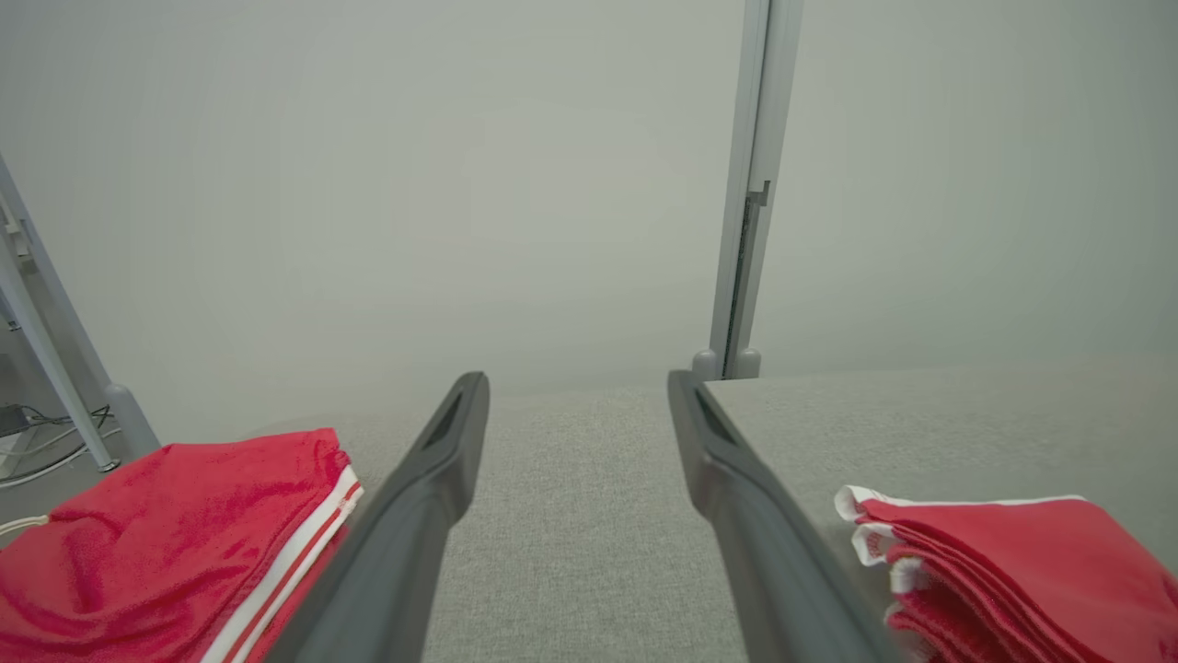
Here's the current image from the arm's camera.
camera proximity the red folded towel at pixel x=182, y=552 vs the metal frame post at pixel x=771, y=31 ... red folded towel
